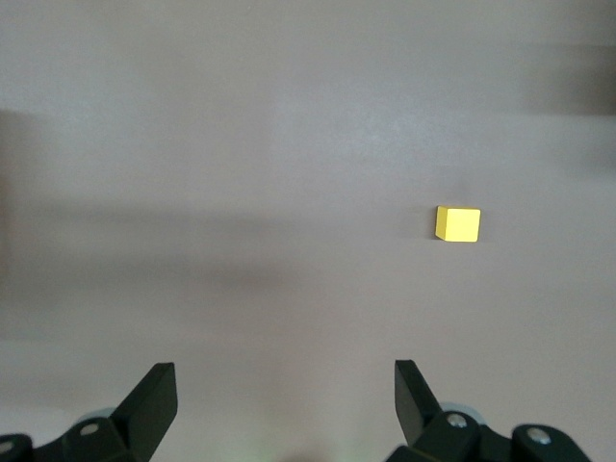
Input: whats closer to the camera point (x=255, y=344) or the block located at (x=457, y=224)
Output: The block located at (x=457, y=224).
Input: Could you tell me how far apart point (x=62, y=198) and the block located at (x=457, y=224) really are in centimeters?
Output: About 63.6 cm.
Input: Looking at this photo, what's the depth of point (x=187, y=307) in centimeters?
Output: About 63.8 cm.
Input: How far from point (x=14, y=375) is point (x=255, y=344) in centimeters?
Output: About 44.3 cm.
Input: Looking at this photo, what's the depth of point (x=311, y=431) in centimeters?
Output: About 67.6 cm.
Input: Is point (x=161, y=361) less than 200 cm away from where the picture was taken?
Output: Yep.
